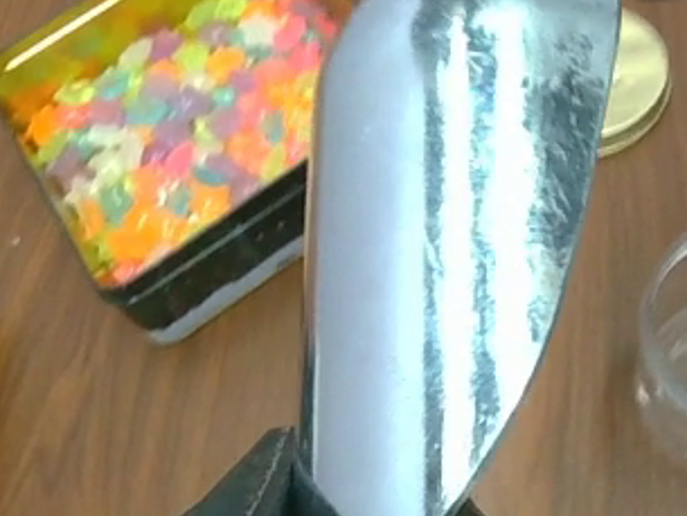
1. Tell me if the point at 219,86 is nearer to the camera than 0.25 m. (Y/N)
N
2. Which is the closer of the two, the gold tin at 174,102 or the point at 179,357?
The nearer one is the point at 179,357.
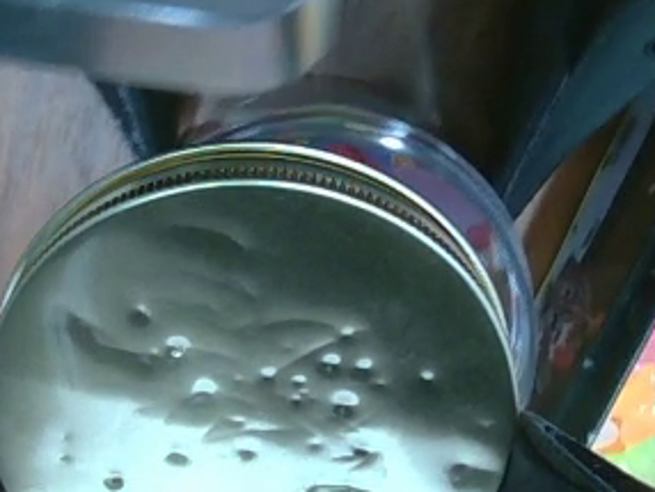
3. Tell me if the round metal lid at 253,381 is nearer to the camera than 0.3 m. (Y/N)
Y
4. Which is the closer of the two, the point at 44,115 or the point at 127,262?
The nearer one is the point at 127,262.
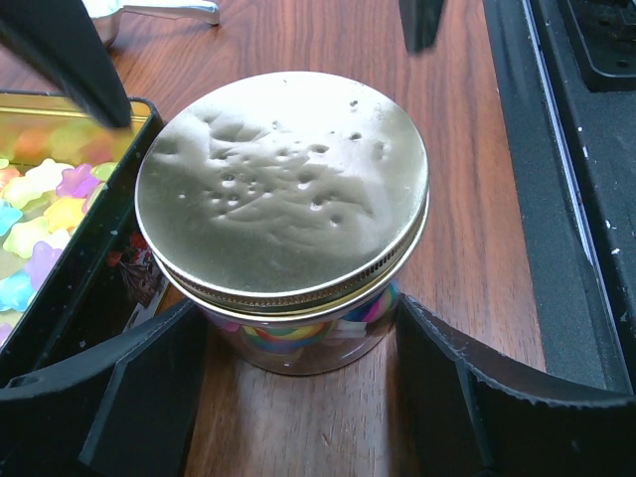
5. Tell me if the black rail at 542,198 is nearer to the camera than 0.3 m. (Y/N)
Y
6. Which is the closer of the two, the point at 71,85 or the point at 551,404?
The nearer one is the point at 551,404.
